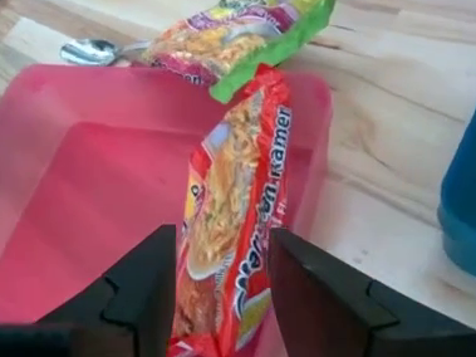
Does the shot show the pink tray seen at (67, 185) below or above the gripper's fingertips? above
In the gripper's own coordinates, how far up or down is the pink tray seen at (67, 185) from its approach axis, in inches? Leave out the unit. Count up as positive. -3.0
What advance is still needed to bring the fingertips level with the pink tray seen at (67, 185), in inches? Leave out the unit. 9.0
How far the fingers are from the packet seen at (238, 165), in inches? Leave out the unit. 3.3
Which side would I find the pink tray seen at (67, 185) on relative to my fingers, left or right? left
